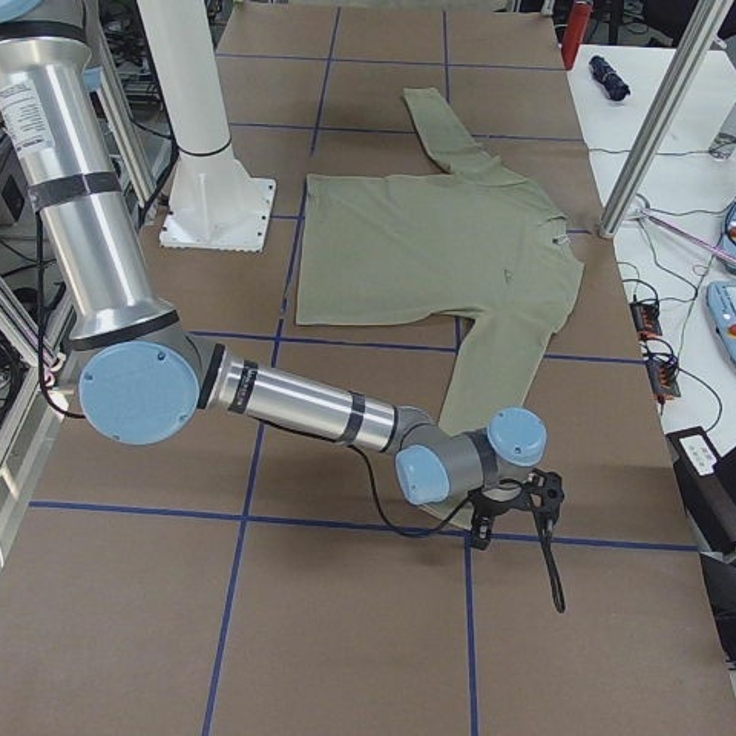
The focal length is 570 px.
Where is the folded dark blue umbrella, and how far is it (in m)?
(611, 80), 2.010 m
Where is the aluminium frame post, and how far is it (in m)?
(684, 63), 1.072 m
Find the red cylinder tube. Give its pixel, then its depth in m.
(575, 28), 1.975 m
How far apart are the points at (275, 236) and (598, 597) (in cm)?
106.5
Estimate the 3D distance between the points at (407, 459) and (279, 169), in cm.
112.8
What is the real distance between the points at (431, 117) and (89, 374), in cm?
149.4
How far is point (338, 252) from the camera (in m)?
1.412
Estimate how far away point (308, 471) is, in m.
1.075
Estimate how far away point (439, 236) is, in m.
1.443
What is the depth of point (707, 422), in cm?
125.1
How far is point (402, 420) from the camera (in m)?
0.844
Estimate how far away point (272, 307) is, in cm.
130.7
